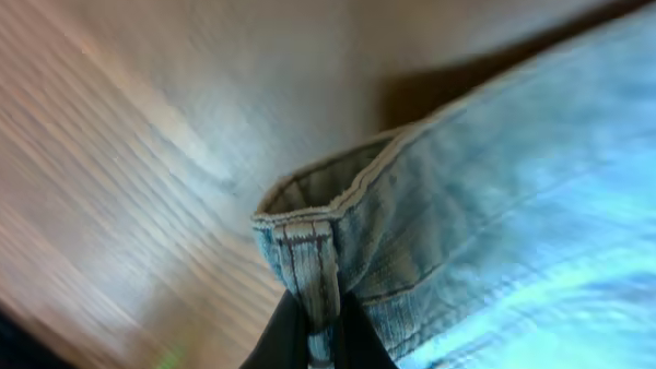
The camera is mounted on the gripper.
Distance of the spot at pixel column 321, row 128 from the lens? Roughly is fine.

14 cm

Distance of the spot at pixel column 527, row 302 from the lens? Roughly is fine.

15 cm

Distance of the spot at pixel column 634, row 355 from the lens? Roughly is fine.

16 cm

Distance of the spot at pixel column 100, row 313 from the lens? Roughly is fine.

21 cm

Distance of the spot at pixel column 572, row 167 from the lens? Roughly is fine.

12 cm

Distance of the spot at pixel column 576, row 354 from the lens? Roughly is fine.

16 cm

